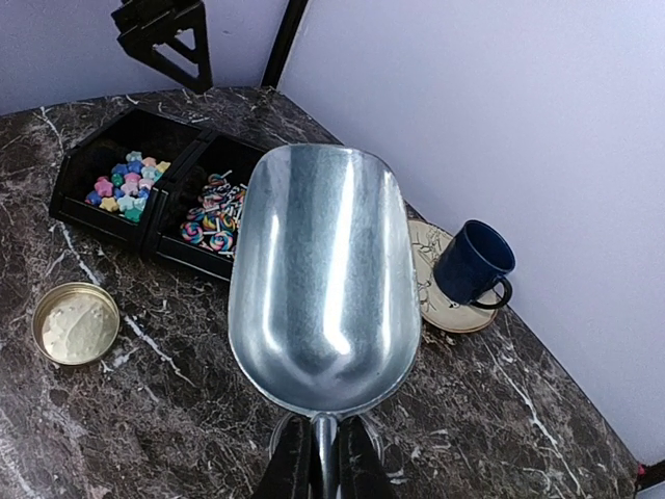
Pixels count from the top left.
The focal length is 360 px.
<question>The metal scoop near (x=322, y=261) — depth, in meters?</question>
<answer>About 0.117 meters from the camera.</answer>
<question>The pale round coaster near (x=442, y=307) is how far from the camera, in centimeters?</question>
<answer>The camera is 44.8 centimeters from the pale round coaster near (x=442, y=307).</answer>
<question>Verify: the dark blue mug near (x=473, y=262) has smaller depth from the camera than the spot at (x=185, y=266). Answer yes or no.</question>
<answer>no</answer>
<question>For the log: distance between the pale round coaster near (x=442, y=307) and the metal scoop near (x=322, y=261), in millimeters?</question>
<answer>About 374 millimeters apart.</answer>
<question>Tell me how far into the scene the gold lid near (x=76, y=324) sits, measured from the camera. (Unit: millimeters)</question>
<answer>263 millimeters from the camera.</answer>
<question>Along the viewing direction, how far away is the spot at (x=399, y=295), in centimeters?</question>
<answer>About 11.1 centimeters from the camera.</answer>
